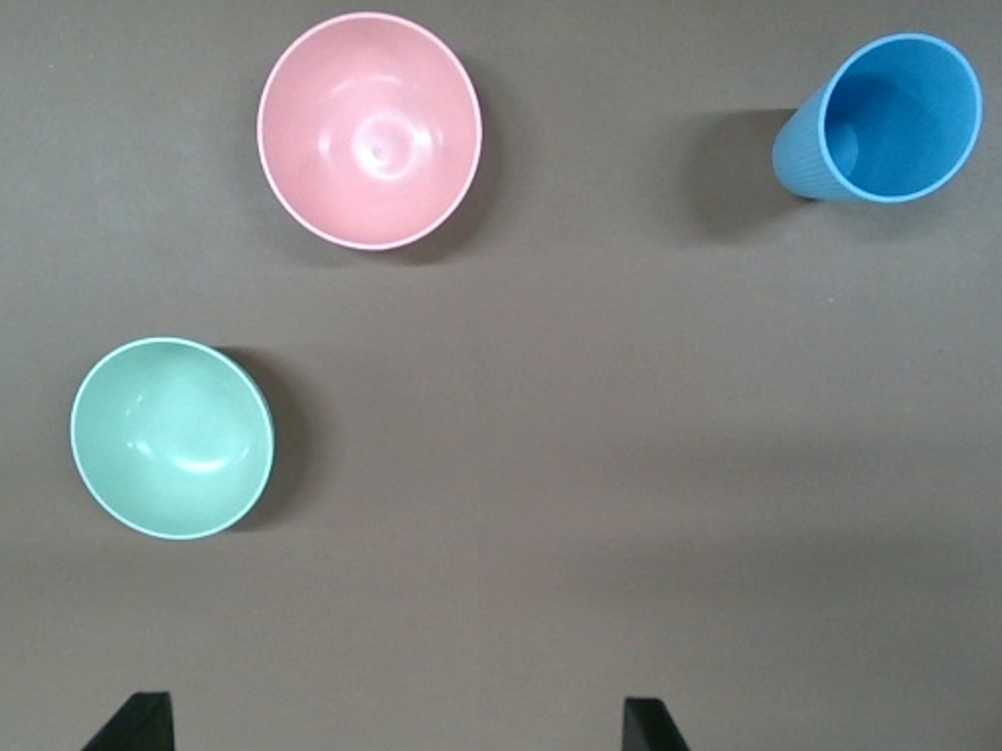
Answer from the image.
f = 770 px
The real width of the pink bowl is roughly 5.4 inches.
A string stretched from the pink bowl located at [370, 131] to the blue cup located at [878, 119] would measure 12.4 inches.
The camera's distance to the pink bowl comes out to 19.5 inches.
